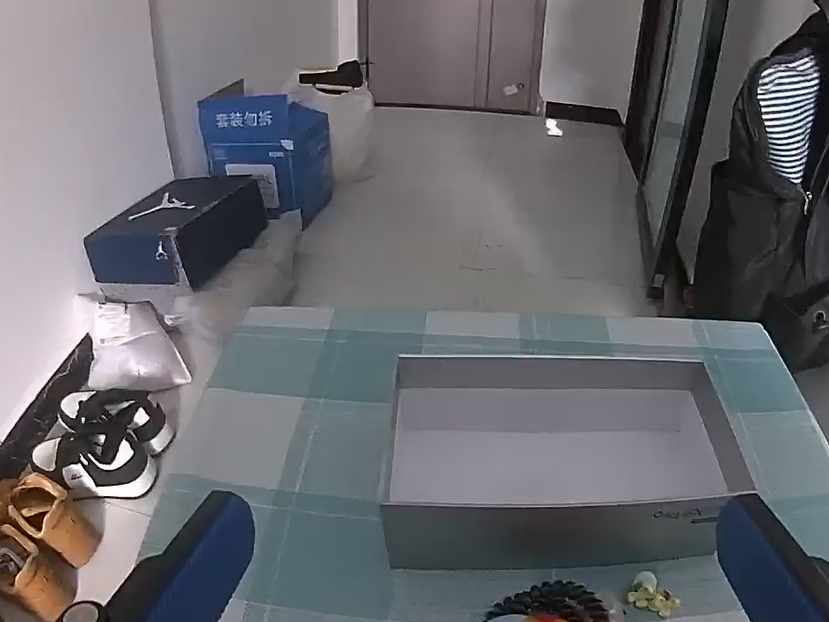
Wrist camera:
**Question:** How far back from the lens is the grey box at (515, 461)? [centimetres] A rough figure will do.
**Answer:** 32cm, roughly.

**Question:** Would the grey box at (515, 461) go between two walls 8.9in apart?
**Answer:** yep

